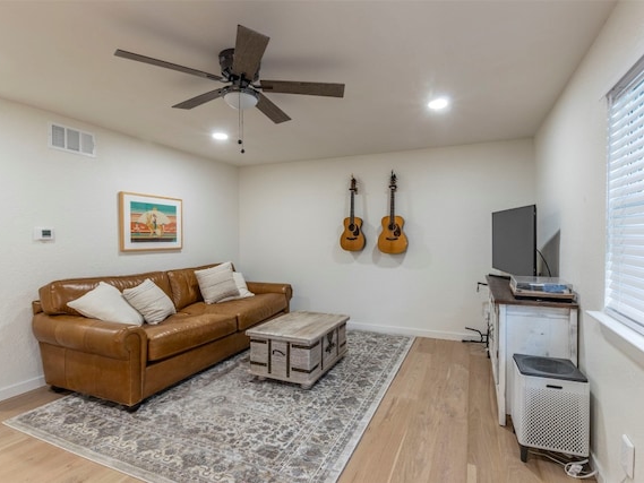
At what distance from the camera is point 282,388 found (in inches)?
104

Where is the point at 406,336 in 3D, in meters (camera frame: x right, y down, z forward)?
(1.04, 1.15, 3.92)

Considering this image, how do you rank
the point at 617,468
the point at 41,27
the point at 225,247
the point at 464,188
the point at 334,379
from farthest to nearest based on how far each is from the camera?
the point at 225,247
the point at 464,188
the point at 334,379
the point at 41,27
the point at 617,468

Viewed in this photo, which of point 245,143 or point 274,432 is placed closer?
point 274,432

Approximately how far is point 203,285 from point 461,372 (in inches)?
112

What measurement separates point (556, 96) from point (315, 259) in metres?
3.13

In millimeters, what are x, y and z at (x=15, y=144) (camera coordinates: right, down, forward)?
(-2404, -766, 2676)

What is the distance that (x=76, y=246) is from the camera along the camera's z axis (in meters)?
3.08

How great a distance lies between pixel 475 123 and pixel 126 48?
9.04 feet

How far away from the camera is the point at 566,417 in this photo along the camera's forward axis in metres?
1.63

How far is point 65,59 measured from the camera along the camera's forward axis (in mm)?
2010

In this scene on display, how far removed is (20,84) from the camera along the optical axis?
7.70ft

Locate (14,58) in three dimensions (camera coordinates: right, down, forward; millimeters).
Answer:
(-1813, -1084, 2011)

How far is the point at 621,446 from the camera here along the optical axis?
1.34 m

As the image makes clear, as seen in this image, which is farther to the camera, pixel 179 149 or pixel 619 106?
pixel 179 149

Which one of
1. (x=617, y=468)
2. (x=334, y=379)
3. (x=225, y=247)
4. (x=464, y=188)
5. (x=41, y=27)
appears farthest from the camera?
(x=225, y=247)

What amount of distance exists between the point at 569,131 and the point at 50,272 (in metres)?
4.15

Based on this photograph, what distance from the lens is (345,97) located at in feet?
8.02

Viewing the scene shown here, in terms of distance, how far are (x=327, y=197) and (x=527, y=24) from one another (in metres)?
3.01

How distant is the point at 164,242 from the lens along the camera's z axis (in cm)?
388

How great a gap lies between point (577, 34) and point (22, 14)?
9.04 feet

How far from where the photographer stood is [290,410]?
2.33 m

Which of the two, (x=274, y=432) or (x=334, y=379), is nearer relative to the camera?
(x=274, y=432)
